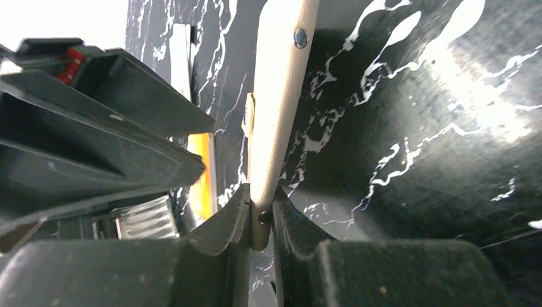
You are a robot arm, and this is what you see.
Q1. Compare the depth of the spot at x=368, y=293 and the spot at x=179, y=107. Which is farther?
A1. the spot at x=179, y=107

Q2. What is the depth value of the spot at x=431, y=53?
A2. 10.2 cm

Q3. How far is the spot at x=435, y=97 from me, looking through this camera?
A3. 10.3 cm

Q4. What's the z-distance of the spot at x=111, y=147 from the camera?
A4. 12.1 cm

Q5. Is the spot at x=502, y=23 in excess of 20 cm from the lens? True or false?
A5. false

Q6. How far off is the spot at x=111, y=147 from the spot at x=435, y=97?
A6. 13.4 cm

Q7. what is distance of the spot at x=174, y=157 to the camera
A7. 12.6 cm

